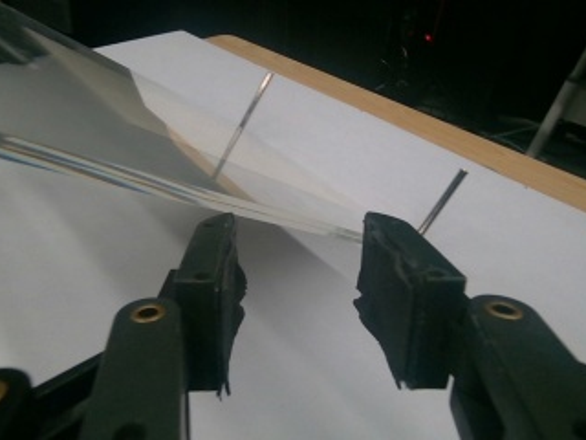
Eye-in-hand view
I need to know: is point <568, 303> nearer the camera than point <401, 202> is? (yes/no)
Yes.
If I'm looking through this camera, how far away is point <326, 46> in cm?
I'd say 165.0 centimetres.
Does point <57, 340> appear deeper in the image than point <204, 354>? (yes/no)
Yes.
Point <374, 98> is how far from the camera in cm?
It's about 57.5 centimetres away.
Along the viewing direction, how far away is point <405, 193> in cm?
Depth: 37.3 centimetres.
